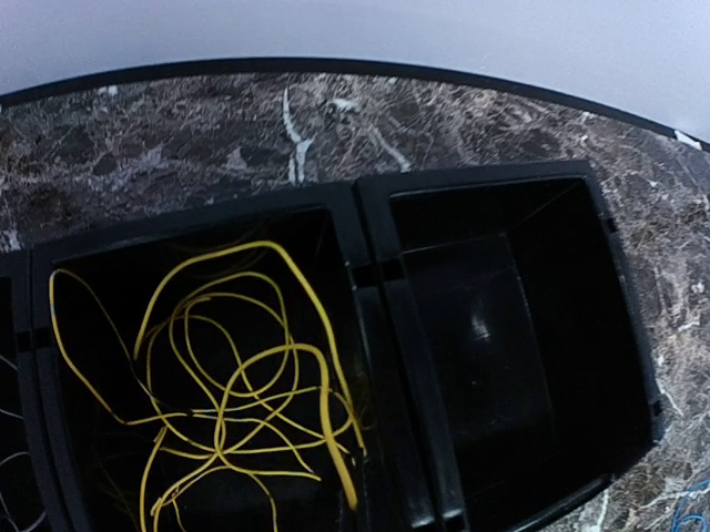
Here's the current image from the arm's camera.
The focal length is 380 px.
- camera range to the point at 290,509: 6 inches.
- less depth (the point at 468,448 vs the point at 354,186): The point at 354,186.
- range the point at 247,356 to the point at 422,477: 4 inches.
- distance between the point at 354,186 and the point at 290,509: 6 inches.
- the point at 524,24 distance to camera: 9 inches.
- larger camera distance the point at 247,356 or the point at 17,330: The point at 247,356.
